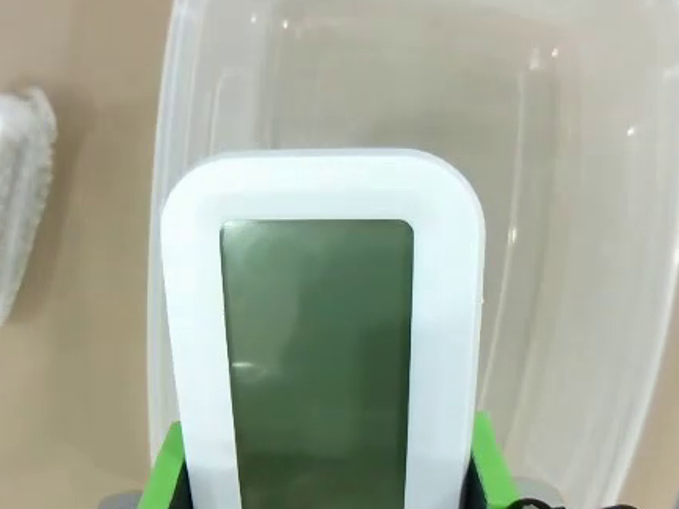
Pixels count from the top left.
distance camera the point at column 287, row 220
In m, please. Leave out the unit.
0.104
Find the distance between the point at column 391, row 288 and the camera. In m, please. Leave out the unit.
0.106
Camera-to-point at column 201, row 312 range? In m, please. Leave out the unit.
0.109
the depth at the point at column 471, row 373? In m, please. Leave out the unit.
0.110
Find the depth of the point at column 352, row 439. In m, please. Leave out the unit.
0.112
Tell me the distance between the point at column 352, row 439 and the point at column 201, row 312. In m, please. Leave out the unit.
0.040
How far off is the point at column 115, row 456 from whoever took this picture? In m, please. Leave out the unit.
0.349
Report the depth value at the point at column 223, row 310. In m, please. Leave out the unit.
0.108
